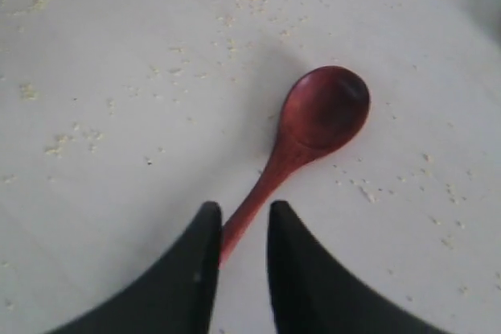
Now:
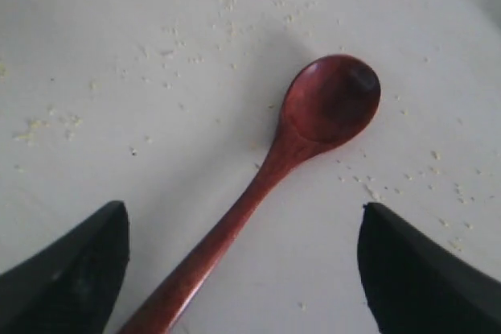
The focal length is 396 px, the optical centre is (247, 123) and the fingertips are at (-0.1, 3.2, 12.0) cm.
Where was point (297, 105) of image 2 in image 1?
[294, 115]
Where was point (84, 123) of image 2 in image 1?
[105, 137]
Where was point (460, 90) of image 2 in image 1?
[449, 95]
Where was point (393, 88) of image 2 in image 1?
[384, 95]
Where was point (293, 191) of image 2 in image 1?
[292, 194]
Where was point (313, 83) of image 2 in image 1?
[307, 94]
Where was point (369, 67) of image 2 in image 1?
[359, 77]
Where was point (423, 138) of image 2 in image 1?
[414, 142]
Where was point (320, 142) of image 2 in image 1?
[316, 148]
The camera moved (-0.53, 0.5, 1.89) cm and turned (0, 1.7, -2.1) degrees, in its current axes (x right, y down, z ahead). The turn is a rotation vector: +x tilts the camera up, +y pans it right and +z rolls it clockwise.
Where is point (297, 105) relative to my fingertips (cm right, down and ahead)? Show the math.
Same point in image 1: (294, 115)
Lens distortion: small
With the camera's turn undone = (294, 115) rotated by (0, -1.7, 2.1) degrees = (282, 117)
Shift in x = 282 - 297 = -15 px
Pixels from centre = 282 - 247 = 35 px
Depth = (focal length · move right - pixels from centre · move ahead) / shift = (396 · (-0.53) - 35 · 1.89) / (-15) = (-209.88 - 66.15) / (-15) = -276.03 / (-15) = 18.4 cm
Right of the camera = (x - centre x) · depth / focal length = (297 - 247) · 18.4 / 396 = 2.3 cm
Down from the camera = (y - centre y) · depth / focal length = (105 - 123) · 18.4 / 396 = -0.8 cm
Offset = (right, down, depth) - fingertips = (2.3, -0.8, 18.4) - (-0.1, 3.2, 12.0) = (2.4, -4.0, 6.4) cm
Would the fingertips close on that exact spot? no
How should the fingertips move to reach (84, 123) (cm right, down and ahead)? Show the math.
Same point in image 1: (105, 137)
Lens distortion: small
With the camera's turn undone = (105, 137) rotated by (0, -1.7, 2.1) degrees = (91, 132)
Shift in y = 132 - 123 = 9 px, too small to triangulate
Depth by eye ≈ 18.6 cm
Right of the camera = (x - centre x) · depth / focal length = (84 - 247) · 18.6 / 396 = -7.7 cm
Down from the camera = (y - centre y) · depth / focal length = (123 - 123) · 18.6 / 396 = 0.0 cm
Offset = (right, down, depth) - fingertips = (-7.7, 0.0, 18.6) - (-0.1, 3.2, 12.0) = (-7.6, -3.2, 6.6) cm
Would the fingertips close on that exact spot? no
